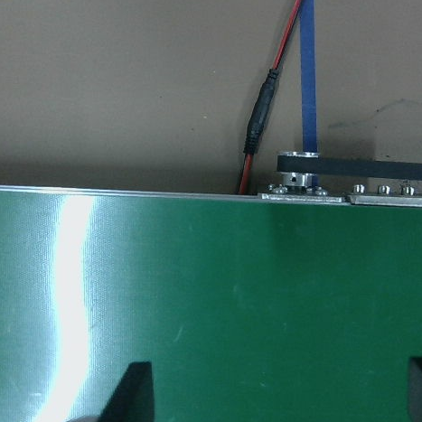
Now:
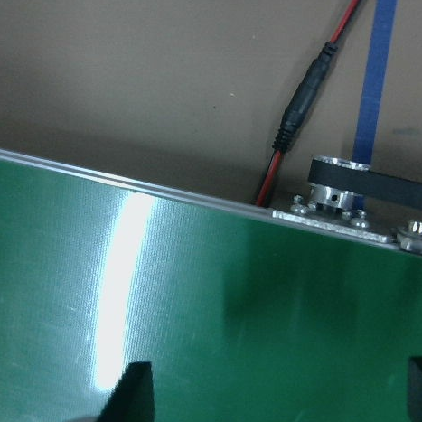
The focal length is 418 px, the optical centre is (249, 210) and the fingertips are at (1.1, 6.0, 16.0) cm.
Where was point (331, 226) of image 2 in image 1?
[303, 197]
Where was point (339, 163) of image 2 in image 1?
[297, 154]
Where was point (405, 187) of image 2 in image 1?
[345, 164]
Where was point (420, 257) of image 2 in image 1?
[365, 206]
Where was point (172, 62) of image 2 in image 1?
[153, 99]
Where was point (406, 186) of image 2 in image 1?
[345, 163]
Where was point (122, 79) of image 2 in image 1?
[114, 118]
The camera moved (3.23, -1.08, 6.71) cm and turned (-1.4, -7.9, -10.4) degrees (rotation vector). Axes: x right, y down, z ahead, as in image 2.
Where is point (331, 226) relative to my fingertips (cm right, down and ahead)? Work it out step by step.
Match in image 1: (303, 197)
Lens distortion: small
Without the rotation = (303, 197) rotated by (1.4, 7.9, 10.4) degrees = (365, 202)
Shift in x = 365 − 331 = 34 px
Pixels from centre = 365 − 249 = 116 px
Depth = (focal length × move right − pixels from centre × move ahead) / shift = (418 × 3.23 − 116 × 6.71) / 34 = (1350.14 − 778.36) / 34 = 571.78 / 34 = 16.8 cm
Right of the camera = (x − centre x) × depth / focal length = (331 − 249) × 16.8 / 418 = 3.3 cm
Down from the camera = (y − centre y) × depth / focal length = (226 − 210) × 16.8 / 418 = 0.6 cm
Offset = (right, down, depth) − fingertips = (3.3, 0.6, 16.8) − (1.1, 6.0, 16.0) = (2.2, -5.4, 0.8) cm
Between the fingers? no
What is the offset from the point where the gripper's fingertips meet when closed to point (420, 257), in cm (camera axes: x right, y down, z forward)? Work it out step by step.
Match in image 1: (365, 206)
Lens distortion: small
Without the rotation = (365, 206) rotated by (1.4, 7.9, 10.4) degrees = (429, 223)
Shift in y = 223 − 257 = -34 px
Pixels from centre = 223 − 210 = 13 px
Depth = (focal length × move down − pixels from centre × move ahead) / shift = (418 × (-1.08) − 13 × 6.71) / (-34) = (-451.44 − 87.23) / (-34) = -538.67 / (-34) = 15.8 cm
Right of the camera = (x − centre x) × depth / focal length = (420 − 249) × 15.8 / 418 = 6.5 cm
Down from the camera = (y − centre y) × depth / focal length = (257 − 210) × 15.8 / 418 = 1.8 cm
Offset = (right, down, depth) − fingertips = (6.5, 1.8, 15.8) − (1.1, 6.0, 16.0) = (5.4, -4.2, -0.2) cm
Between the fingers? no
